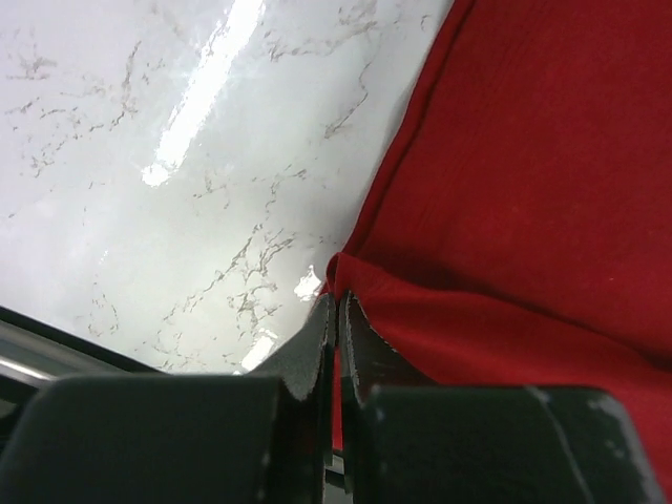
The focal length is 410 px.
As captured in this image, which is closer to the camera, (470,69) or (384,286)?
(470,69)

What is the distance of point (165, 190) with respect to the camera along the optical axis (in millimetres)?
155

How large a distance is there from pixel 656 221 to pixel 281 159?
0.516 feet

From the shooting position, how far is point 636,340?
19.7 centimetres

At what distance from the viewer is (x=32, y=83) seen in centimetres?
13.5

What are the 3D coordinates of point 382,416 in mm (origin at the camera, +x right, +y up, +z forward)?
(3, -13, 32)

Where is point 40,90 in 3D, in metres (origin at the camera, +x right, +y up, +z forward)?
(-0.101, 0.055, 0.136)

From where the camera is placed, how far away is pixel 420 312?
0.173m

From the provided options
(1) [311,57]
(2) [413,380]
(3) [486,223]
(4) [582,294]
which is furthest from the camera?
(4) [582,294]

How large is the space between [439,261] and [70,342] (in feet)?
0.556

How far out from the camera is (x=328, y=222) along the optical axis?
6.52 inches

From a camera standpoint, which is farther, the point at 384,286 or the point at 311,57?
the point at 384,286

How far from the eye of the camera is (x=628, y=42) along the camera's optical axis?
14.0 centimetres

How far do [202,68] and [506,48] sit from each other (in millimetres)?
103

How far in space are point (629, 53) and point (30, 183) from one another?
21.9 centimetres

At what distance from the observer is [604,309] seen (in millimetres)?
190

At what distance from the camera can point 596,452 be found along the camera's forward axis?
30 millimetres

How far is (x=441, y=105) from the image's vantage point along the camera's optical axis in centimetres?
14.6

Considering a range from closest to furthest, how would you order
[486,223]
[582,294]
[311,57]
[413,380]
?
1. [413,380]
2. [311,57]
3. [486,223]
4. [582,294]

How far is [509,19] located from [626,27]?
41 mm

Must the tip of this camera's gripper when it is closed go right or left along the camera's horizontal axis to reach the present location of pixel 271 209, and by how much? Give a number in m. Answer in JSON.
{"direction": "left", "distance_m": 0.026}

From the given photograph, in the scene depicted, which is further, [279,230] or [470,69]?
[279,230]

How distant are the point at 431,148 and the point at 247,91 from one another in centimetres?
6.9

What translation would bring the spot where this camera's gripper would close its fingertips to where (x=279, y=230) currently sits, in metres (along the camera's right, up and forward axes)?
(-0.023, 0.028, 0.017)

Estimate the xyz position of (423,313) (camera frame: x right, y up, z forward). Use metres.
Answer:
(0.035, -0.025, 0.174)

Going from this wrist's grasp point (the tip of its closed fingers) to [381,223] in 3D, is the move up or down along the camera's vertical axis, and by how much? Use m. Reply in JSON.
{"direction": "up", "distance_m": 0.031}

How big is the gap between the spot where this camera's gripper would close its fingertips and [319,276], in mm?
30
